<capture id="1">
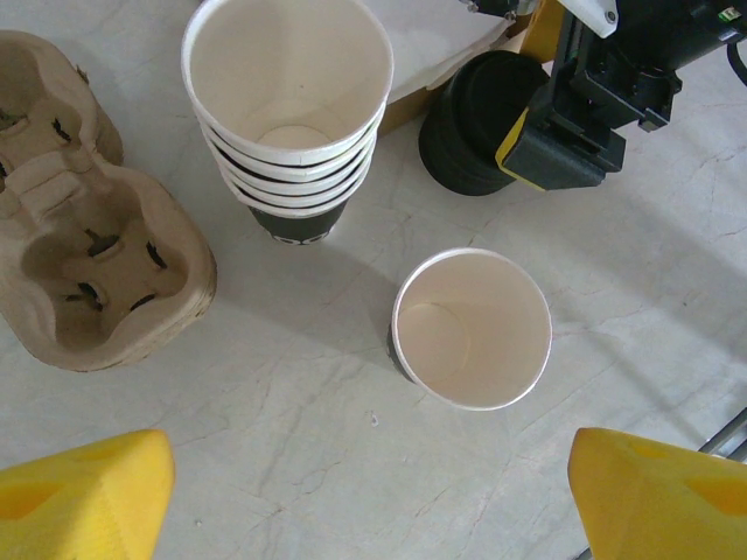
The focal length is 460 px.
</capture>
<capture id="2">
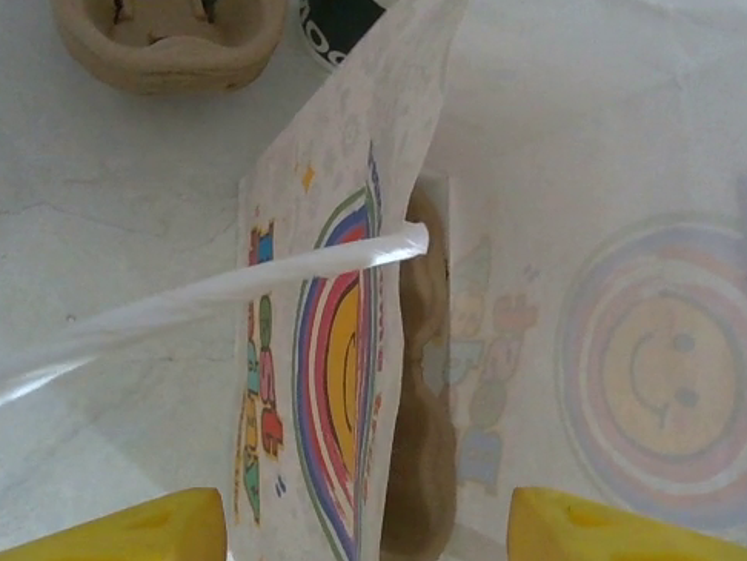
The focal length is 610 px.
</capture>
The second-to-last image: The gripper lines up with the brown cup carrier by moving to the left.
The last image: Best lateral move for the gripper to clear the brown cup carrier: right.
